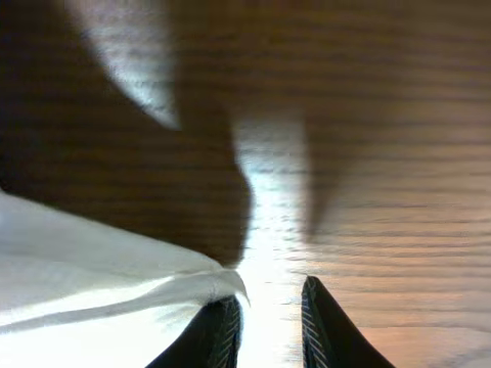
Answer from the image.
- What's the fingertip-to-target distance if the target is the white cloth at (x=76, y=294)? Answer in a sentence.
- The white cloth lies roughly 6.1 cm from the fingertips.
